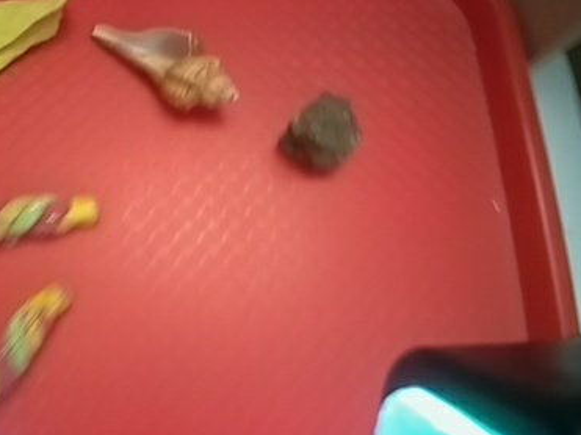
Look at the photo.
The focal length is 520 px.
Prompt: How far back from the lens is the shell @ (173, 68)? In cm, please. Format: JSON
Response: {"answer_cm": 26}

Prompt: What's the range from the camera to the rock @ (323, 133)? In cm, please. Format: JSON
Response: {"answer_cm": 27}

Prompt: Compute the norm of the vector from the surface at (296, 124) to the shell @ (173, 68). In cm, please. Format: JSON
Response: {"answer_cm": 7}

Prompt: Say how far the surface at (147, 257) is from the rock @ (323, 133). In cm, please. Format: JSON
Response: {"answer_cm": 11}

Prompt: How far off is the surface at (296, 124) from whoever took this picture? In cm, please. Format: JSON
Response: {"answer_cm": 27}

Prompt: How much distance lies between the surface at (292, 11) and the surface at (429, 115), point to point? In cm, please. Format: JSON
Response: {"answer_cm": 10}

